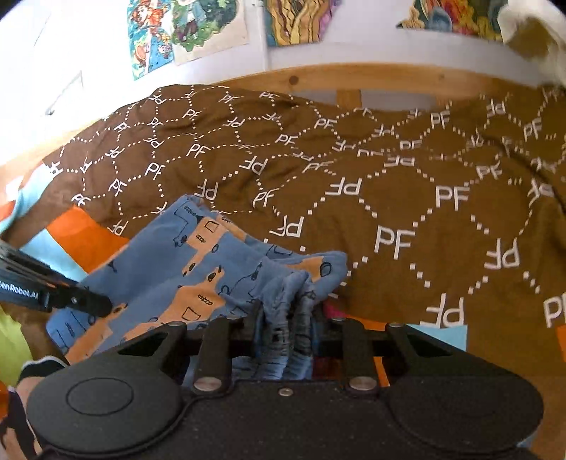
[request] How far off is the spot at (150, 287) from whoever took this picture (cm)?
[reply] 20.8 centimeters
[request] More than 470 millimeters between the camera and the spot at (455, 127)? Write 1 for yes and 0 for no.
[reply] 0
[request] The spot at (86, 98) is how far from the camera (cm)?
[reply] 84.4 centimeters
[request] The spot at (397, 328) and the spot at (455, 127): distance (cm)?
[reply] 35.8 centimeters
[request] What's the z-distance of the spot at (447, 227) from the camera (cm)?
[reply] 18.8 centimeters
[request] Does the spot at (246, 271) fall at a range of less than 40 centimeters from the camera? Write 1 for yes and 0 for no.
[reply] 1
